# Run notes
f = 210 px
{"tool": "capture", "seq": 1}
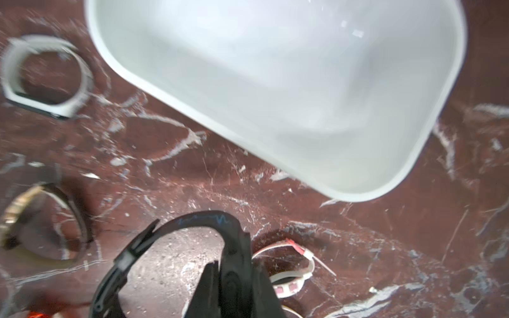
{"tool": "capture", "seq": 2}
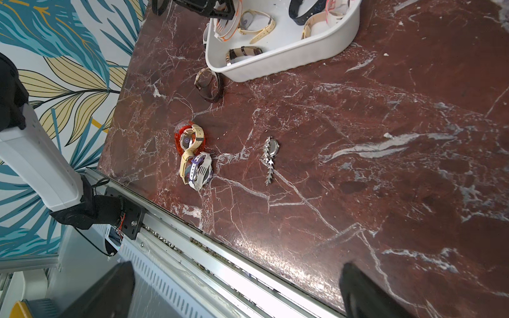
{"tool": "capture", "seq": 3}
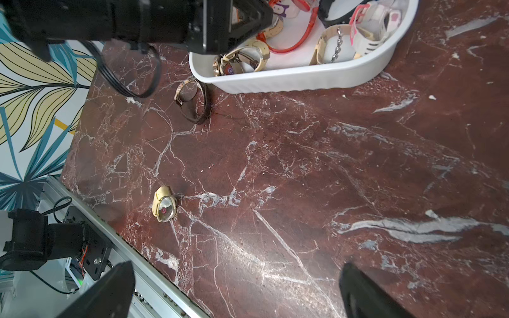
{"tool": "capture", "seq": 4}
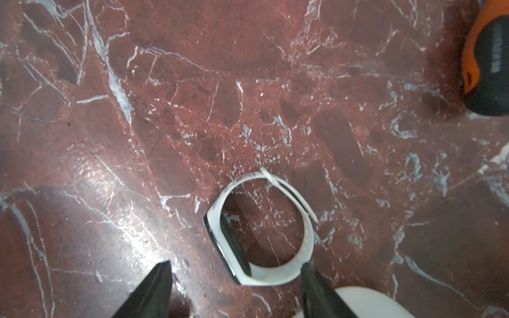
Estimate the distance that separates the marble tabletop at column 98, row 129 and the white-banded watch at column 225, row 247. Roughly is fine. 11 centimeters
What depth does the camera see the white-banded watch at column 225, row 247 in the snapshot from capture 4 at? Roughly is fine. 13 centimeters
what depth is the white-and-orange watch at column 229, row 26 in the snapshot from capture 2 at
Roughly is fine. 38 centimeters
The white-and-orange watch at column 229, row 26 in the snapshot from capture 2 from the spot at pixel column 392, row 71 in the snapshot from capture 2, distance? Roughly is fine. 27 centimeters
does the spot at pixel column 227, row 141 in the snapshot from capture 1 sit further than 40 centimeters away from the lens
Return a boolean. false
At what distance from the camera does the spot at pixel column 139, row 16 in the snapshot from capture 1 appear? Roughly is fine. 16 centimeters
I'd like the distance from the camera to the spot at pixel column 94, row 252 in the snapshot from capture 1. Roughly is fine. 19 centimeters
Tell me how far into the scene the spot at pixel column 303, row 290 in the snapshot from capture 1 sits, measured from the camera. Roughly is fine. 23 centimeters
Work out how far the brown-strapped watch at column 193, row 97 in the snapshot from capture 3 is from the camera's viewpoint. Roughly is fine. 36 centimeters
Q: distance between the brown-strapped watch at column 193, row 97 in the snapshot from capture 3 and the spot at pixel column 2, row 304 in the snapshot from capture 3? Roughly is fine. 81 centimeters
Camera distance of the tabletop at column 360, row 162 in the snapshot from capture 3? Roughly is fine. 23 centimeters
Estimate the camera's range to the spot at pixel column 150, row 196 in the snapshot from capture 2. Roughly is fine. 48 centimeters
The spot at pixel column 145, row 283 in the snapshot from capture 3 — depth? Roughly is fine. 33 centimeters
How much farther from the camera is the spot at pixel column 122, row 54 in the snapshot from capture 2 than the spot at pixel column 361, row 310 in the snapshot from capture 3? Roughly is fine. 64 centimeters
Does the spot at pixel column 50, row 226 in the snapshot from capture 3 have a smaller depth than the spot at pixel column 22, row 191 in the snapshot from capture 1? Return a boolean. false
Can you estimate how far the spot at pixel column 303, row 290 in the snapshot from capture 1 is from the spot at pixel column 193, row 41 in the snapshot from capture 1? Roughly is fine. 25 centimeters
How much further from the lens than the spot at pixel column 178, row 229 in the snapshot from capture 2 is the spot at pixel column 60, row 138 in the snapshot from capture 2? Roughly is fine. 20 centimeters
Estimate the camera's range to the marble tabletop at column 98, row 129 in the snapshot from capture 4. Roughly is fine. 13 centimeters
